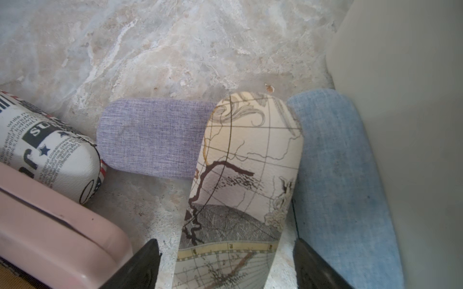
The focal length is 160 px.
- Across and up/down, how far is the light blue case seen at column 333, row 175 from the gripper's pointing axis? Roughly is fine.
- right: 0.08 metres / up: 0.02 metres
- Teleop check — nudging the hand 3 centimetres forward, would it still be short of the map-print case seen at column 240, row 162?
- no
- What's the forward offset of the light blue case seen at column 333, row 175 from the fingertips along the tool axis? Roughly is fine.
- approximately 0.04 metres
